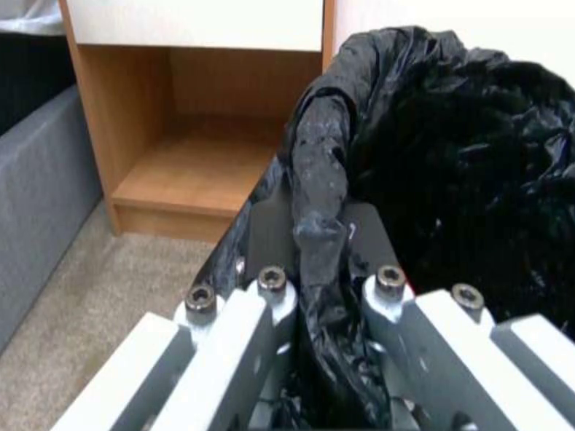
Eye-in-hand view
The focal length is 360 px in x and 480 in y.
[request] depth from camera for the spot at pixel 48,137
In cm, please. Number only.
[reply] 56.4
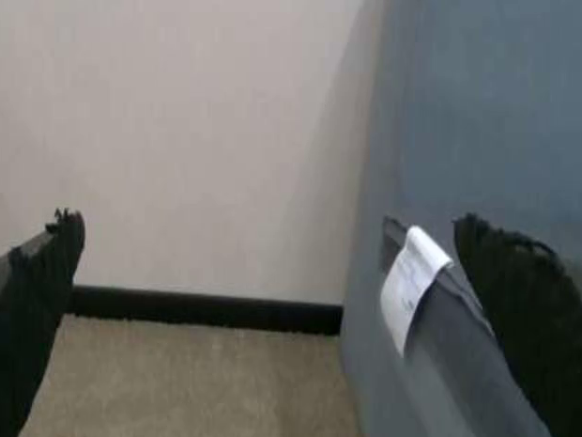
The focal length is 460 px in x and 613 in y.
[request] depth from camera for the spot at pixel 441,179
In cm, please. Number only.
[reply] 67.7
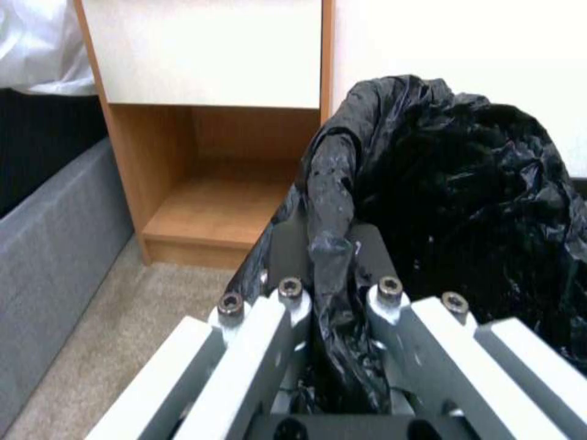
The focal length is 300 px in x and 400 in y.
[request] depth from camera for the spot at pixel 442,336
In cm, please. Number only.
[reply] 7.3
